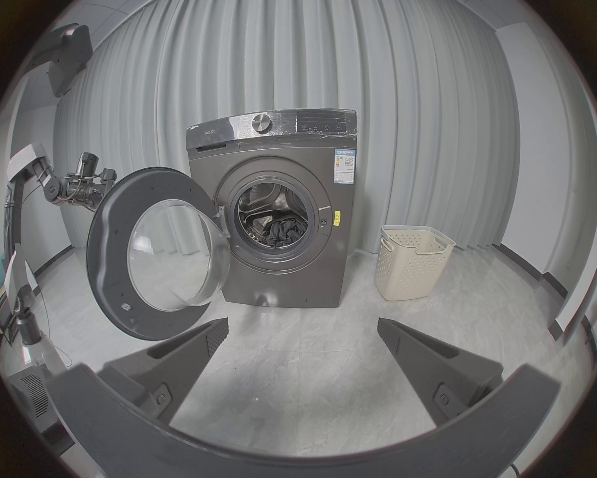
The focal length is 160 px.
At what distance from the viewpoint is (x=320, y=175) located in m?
0.494

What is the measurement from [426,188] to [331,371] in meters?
1.306

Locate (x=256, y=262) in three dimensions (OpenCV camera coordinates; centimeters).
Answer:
(-17.9, 9.9, 66.1)

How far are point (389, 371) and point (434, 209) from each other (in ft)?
4.020

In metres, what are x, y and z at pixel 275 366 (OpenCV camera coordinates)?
(-0.086, 0.485, 0.510)

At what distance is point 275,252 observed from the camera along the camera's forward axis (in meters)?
0.668

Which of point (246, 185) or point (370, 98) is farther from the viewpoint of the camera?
point (370, 98)

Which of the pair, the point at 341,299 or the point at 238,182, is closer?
the point at 238,182

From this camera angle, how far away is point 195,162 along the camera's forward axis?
485mm

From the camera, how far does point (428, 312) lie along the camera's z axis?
2.185 feet

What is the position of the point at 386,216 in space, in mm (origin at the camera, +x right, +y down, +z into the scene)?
(659, -171, 1119)

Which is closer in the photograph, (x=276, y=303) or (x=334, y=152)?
(x=334, y=152)

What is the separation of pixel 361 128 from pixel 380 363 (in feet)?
3.983

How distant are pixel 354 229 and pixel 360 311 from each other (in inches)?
23.60

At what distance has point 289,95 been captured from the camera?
2.475 ft

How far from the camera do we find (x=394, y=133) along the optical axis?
83.5 centimetres

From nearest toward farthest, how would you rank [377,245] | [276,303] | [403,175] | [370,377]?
1. [370,377]
2. [276,303]
3. [403,175]
4. [377,245]

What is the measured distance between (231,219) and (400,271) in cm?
78.1

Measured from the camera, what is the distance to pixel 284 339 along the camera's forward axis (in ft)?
2.036

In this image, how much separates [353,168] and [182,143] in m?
1.123

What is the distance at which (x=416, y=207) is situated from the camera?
1.060 metres

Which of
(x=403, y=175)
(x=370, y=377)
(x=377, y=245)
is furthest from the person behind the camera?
(x=377, y=245)

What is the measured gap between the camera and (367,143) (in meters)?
0.921
